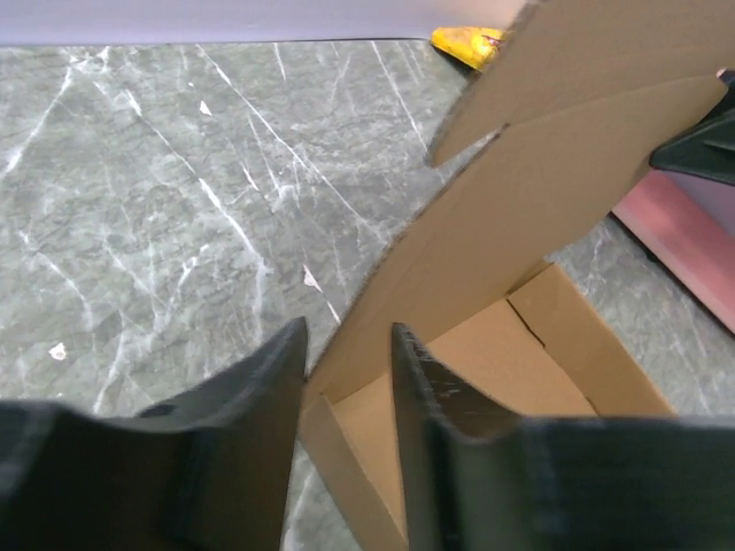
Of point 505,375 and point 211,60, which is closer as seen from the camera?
point 505,375

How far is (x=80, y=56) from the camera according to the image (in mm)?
389

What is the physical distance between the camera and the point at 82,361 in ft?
0.890

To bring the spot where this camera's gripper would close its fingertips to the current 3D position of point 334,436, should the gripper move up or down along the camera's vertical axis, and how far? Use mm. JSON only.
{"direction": "down", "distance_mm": 73}

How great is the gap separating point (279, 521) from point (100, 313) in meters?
0.239

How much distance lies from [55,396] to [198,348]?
0.083 metres

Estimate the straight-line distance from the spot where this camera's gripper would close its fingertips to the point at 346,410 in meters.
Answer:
0.189

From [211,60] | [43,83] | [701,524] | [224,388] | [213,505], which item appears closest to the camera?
[701,524]

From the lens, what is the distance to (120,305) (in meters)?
0.297

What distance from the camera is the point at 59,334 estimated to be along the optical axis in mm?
274

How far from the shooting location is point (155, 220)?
33.8 centimetres

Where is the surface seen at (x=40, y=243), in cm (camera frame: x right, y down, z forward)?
(-21.7, -2.3, 29.7)

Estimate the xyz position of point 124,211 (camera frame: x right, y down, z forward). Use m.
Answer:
(-0.179, -0.050, 0.332)

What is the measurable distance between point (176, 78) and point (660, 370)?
584 millimetres

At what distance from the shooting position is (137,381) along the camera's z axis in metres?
0.278

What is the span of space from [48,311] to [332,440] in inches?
7.63

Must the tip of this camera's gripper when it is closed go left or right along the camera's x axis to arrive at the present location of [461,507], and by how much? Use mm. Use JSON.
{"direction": "right", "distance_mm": 18}

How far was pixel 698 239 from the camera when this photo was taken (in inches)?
24.44

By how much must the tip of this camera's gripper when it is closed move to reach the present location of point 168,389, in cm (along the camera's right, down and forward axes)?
(-11.9, 5.3, 13.3)

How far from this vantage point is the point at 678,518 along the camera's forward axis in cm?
2.9

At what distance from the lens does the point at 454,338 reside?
0.395 meters

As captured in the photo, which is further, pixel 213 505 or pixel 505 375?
pixel 505 375

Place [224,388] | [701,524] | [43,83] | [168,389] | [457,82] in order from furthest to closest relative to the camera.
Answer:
[457,82]
[43,83]
[168,389]
[224,388]
[701,524]

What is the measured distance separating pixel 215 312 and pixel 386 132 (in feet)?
0.972

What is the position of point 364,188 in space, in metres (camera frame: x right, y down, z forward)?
(-0.001, -0.089, 0.447)

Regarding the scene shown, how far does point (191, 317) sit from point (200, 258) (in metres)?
0.049

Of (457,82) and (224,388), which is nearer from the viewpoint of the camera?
(224,388)
